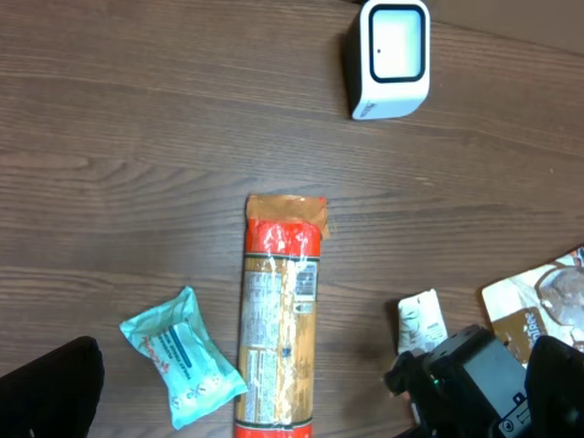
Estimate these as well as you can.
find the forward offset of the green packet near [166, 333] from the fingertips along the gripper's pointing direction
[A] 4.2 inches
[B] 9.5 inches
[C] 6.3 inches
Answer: B
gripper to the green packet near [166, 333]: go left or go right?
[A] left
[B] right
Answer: A
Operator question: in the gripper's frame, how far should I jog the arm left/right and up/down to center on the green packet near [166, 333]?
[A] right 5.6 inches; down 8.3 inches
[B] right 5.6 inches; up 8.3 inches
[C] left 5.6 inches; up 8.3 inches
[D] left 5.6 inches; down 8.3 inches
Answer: D
